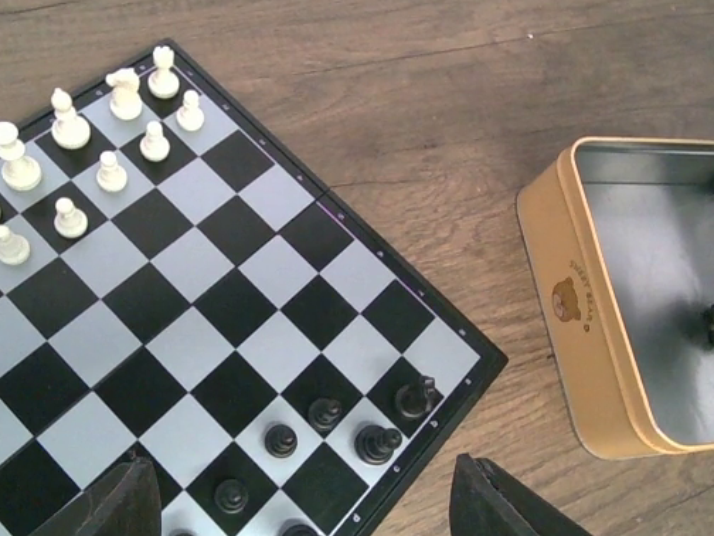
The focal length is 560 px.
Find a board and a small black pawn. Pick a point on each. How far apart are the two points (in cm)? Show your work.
Board: at (223, 297), depth ≈ 29.1 cm
Small black pawn: at (377, 443), depth ≈ 26.7 cm
Difference in the image plane ≈ 10.5 cm
Depth difference = 29.1 − 26.7 = 2.4 cm
Distance = √(difference in the image plane² + depth difference²) = √(10.5² + 2.4²) = 10.8 cm
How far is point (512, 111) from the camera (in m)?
0.402
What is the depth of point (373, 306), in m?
0.307
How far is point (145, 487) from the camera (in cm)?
8.8
